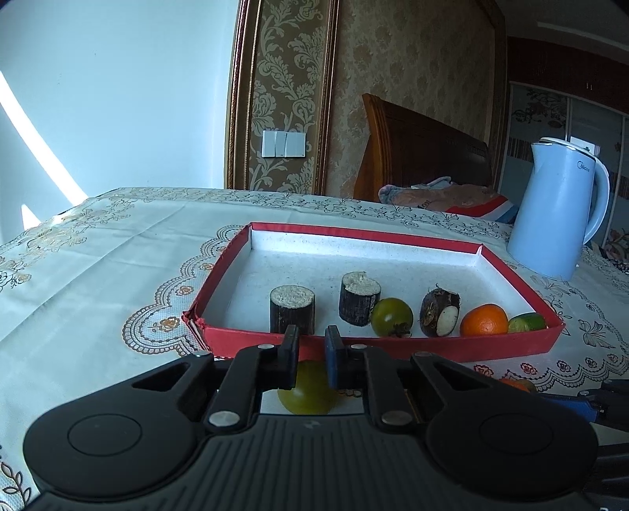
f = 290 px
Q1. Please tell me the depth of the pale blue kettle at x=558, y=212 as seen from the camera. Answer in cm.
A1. 35.0 centimeters

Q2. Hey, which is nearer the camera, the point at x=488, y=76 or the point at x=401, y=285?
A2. The point at x=401, y=285

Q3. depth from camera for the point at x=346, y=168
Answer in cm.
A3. 124.3 centimeters

